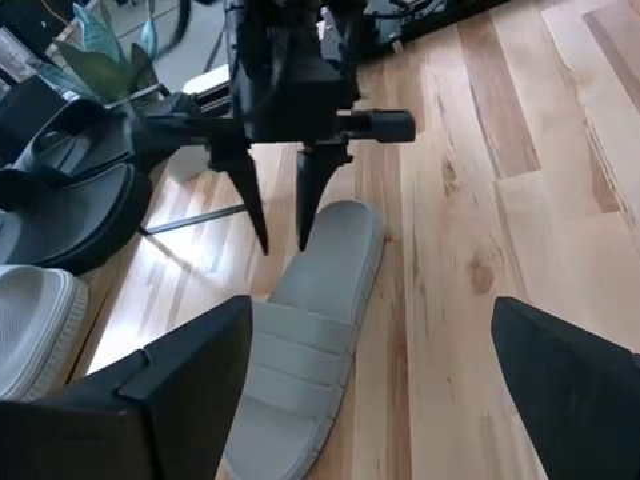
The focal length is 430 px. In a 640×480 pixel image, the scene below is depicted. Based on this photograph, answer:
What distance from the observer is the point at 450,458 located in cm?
28.3

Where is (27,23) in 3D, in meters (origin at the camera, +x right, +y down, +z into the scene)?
(-2.529, -1.877, 3.858)

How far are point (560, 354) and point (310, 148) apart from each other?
203 mm

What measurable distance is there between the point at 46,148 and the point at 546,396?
51.4 cm

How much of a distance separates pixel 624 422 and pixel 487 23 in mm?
614

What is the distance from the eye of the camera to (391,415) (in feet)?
1.045

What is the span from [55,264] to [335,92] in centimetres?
26.4

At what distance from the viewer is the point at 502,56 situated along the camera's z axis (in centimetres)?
50.4

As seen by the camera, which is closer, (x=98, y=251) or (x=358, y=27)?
(x=358, y=27)

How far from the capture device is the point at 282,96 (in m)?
0.212

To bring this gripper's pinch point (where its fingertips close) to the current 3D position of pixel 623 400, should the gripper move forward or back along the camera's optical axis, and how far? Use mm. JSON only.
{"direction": "back", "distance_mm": 47}

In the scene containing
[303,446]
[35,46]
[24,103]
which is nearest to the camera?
[303,446]

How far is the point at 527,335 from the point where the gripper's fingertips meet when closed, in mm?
35

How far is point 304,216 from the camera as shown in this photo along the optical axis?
0.296 m

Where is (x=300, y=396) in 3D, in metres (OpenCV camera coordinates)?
(-0.014, 0.115, 0.317)

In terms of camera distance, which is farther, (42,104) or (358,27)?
(42,104)

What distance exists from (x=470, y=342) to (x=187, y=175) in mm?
510

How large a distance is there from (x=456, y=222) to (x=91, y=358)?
454 mm

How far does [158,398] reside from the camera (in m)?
0.061

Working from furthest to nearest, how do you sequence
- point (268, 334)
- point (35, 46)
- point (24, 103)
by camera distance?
point (35, 46) → point (24, 103) → point (268, 334)

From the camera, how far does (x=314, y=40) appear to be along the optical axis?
231 millimetres

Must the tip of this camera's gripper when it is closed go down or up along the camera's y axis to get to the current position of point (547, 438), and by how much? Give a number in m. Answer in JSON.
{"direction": "down", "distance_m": 0.019}

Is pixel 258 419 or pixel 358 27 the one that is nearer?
pixel 358 27

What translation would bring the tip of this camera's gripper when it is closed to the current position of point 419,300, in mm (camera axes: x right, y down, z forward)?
(69, 32, 256)

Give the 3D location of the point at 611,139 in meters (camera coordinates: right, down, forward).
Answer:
(0.258, -0.089, 0.367)

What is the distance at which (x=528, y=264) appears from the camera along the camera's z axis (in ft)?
1.100

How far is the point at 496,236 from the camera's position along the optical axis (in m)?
0.364
